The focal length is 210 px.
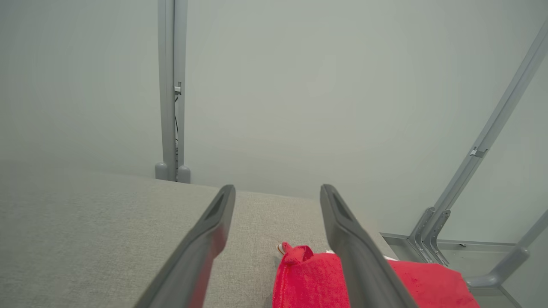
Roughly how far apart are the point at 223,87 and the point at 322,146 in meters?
0.358

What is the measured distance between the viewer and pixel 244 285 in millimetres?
234

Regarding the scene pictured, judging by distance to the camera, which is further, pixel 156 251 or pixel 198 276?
pixel 156 251

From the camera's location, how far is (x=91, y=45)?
533 millimetres

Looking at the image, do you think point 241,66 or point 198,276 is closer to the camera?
point 198,276

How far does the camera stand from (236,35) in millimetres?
549

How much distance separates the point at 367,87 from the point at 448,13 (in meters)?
0.279

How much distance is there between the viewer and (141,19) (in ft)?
1.698

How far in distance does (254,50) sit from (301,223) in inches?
18.55

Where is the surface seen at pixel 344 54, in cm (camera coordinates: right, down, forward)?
(19.5, -32.3, 58.5)

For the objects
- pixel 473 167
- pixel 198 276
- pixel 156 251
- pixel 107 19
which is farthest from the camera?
pixel 473 167

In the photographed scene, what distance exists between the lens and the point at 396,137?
70.7 cm

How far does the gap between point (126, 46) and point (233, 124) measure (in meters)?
0.336

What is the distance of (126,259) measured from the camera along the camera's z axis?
0.749ft

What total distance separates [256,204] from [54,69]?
677 mm

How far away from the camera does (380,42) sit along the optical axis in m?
0.578

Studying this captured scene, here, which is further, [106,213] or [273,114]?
[273,114]

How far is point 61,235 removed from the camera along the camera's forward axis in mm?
237

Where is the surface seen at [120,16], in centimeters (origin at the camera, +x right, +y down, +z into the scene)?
(-38.3, -38.4, 51.0)

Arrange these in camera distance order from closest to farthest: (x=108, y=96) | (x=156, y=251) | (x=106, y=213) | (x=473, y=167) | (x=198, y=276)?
(x=198, y=276)
(x=156, y=251)
(x=106, y=213)
(x=108, y=96)
(x=473, y=167)

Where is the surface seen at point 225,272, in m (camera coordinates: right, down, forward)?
(-0.055, 0.117, 0.243)

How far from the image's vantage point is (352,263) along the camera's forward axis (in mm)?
70

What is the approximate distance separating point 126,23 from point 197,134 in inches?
12.66
